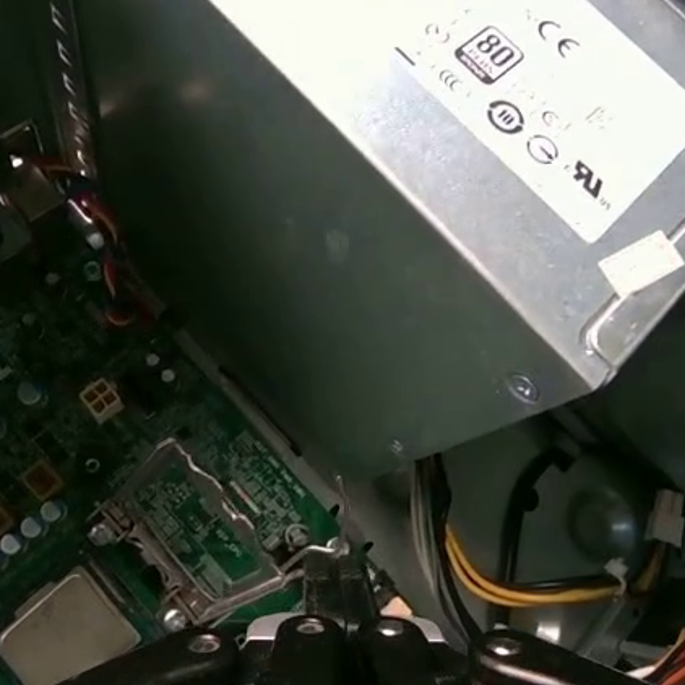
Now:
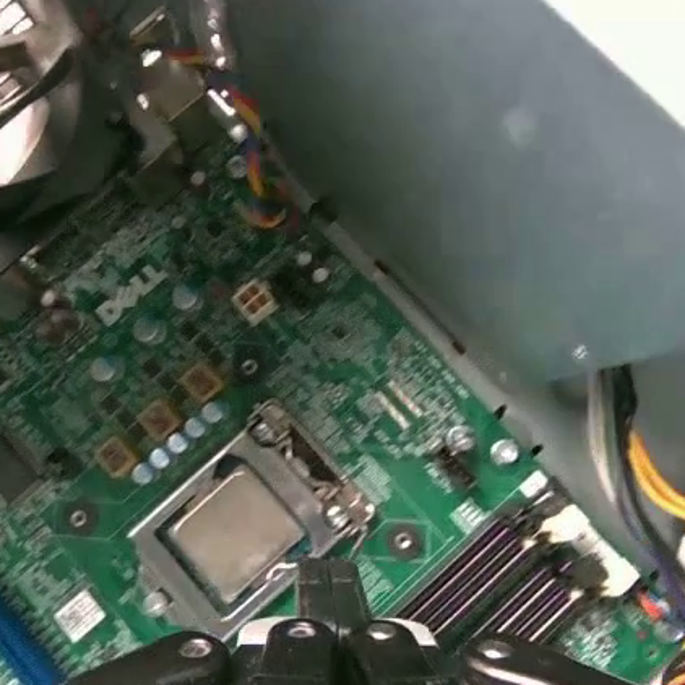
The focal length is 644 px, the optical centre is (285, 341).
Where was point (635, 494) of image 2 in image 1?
[451, 582]
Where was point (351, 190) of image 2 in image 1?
[200, 298]
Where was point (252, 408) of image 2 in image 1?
[92, 507]
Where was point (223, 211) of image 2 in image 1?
[75, 312]
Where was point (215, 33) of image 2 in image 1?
[78, 149]
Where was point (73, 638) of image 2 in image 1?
out of view
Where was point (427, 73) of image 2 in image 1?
[265, 199]
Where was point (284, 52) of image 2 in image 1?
[143, 171]
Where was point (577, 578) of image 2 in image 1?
hidden
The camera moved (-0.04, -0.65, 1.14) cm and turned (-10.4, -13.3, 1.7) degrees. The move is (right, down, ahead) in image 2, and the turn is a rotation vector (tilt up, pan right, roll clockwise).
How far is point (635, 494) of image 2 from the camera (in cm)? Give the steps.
In image 1: (451, 582)
Lens distortion: small
Without the rotation = (451, 582) rotated by (10.4, 13.3, -1.7) degrees = (616, 464)
Parallax in y = 464 − 494 = -30 px
Pixels from centre = 464 − 341 = 123 px
Depth = (focal length × move down − pixels from centre × move ahead) ÷ parallax = (644 × (-0.65) − 123 × 1.14) ÷ (-30) = (-418.6 − 140.22) ÷ (-30) = -558.82 ÷ (-30) = 18.6 cm
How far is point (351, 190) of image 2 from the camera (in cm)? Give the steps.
In image 1: (200, 298)
Lens distortion: small
Without the rotation = (200, 298) rotated by (10.4, 13.3, -1.7) degrees = (347, 178)
Parallax in y = 178 − 190 = -12 px
Pixels from centre = 178 − 341 = -163 px
Depth = (focal length × move down − pixels from centre × move ahead) ÷ parallax = (644 × (-0.65) − (-163) × 1.14) ÷ (-12) = (-418.6 − (-185.82)) ÷ (-12) = -232.78 ÷ (-12) = 19.4 cm
